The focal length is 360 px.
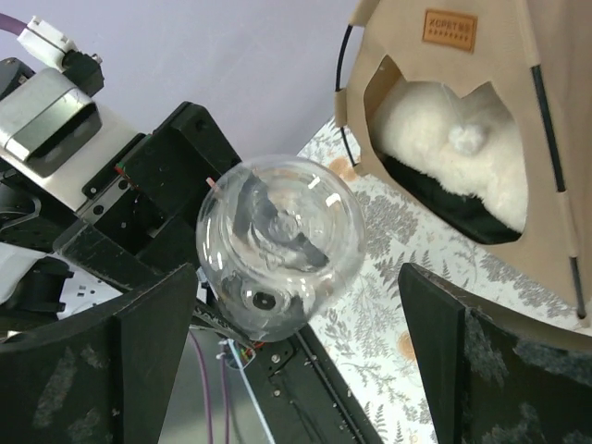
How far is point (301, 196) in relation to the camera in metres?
0.15

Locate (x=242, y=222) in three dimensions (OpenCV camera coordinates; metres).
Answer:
(-0.023, -0.001, 0.146)

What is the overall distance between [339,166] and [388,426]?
0.45m

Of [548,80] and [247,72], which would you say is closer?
[548,80]

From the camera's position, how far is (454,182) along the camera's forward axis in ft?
1.62

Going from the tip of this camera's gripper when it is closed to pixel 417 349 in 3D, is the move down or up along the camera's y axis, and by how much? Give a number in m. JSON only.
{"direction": "down", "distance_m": 0.024}

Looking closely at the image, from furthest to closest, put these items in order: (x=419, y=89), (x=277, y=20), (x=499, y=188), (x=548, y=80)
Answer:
(x=277, y=20) > (x=419, y=89) > (x=499, y=188) > (x=548, y=80)

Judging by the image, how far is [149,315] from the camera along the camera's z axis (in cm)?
10.4

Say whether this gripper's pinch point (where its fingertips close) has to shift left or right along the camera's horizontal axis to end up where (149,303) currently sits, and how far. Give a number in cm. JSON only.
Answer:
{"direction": "left", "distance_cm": 4.2}

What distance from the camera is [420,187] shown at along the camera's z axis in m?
0.56

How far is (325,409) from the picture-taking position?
53.9 centimetres

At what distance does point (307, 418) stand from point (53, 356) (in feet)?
1.82

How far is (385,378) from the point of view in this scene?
0.51 metres

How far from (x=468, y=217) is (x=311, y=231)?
1.408 feet

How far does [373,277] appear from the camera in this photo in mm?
579

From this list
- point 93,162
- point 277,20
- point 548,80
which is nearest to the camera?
point 93,162

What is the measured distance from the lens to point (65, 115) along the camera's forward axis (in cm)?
15.9

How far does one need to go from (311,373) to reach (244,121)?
50.8 centimetres

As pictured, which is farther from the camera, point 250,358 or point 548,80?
point 250,358

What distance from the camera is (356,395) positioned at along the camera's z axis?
521mm

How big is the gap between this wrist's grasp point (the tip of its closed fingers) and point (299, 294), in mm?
10

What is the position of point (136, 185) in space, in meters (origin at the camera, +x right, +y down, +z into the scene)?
(-0.097, -0.024, 0.214)

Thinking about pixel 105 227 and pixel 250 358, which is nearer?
pixel 105 227

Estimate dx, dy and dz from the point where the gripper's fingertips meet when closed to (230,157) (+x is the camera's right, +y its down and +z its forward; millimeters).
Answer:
(-43, -63, 84)

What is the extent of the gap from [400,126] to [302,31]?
0.32 metres

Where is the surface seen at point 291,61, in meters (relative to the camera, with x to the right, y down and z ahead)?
(-0.016, -0.331, 0.726)

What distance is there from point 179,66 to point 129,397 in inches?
26.03
